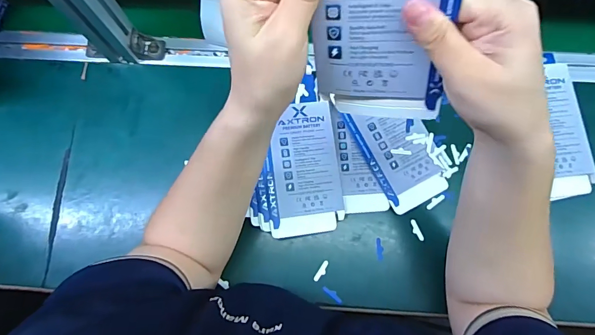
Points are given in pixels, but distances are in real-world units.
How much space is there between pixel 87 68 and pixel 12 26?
0.411 ft

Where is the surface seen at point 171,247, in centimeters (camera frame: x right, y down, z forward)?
(-11.9, 7.6, 35.2)

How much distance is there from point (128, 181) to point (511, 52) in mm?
431

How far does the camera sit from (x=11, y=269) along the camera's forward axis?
44.7cm

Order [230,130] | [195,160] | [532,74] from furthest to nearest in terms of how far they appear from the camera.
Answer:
[195,160] → [230,130] → [532,74]

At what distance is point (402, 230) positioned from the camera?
450 mm

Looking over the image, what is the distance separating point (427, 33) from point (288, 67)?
3.31 inches

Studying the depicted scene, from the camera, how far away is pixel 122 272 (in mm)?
283

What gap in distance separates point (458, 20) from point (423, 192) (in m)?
0.268

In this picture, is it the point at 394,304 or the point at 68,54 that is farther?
the point at 68,54

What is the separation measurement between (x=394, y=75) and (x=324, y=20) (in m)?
0.061

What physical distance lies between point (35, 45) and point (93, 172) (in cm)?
21.7

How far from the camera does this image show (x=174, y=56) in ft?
1.683

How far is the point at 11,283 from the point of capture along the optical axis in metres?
0.442

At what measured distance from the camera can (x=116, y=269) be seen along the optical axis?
0.939ft

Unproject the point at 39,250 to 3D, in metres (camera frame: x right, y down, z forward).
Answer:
(-0.313, 0.101, 0.452)

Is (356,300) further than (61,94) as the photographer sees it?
No

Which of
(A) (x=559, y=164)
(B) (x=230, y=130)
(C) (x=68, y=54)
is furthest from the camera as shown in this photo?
(C) (x=68, y=54)

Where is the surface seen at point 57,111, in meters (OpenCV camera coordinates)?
(-0.318, -0.074, 0.493)

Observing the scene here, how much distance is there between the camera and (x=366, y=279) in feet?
1.445

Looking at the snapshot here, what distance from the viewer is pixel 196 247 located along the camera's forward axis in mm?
355

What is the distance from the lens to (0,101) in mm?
498

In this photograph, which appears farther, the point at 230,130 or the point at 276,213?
the point at 276,213
